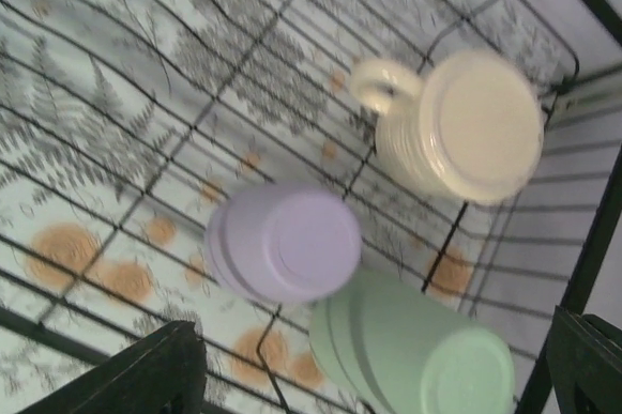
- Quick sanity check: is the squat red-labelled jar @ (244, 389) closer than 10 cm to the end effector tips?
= Not in this picture
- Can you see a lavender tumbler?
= Yes
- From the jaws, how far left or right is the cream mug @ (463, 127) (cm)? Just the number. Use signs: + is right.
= 4.7
